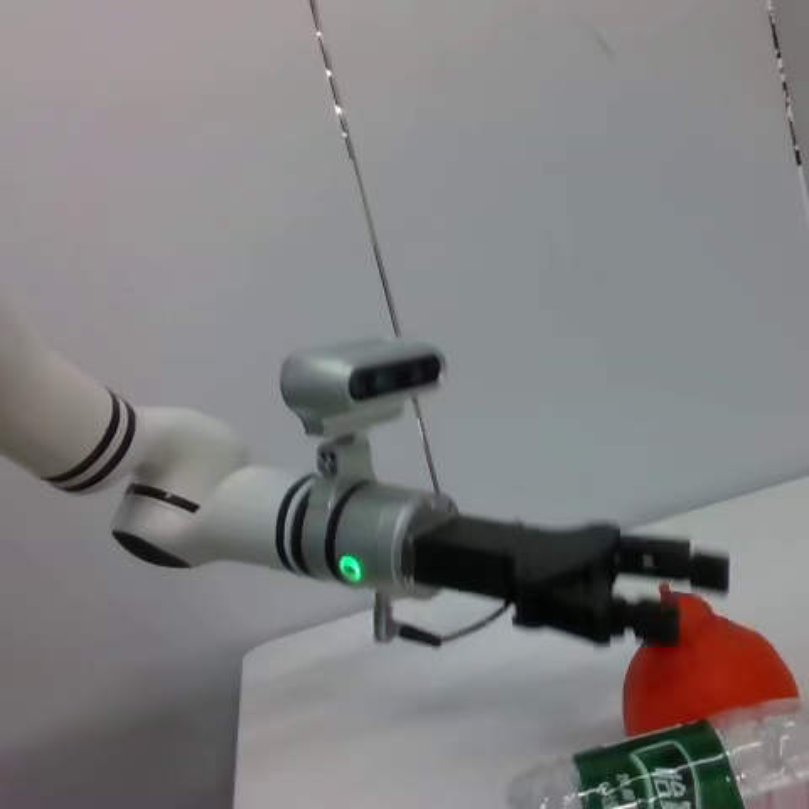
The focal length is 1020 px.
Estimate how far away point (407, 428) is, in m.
0.877
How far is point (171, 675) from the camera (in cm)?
81.7
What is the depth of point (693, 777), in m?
0.364
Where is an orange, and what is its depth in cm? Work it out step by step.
Position in the image: (717, 675)
Edge pixels: (630, 661), (772, 646)
Apparent span = sqrt((772 - 630)^2 + (661 - 646)^2) = 143 px
True span: about 6.7 cm
Distance = focal length * true span / apparent span = 1020 * 6.7 / 143 = 47.8 cm
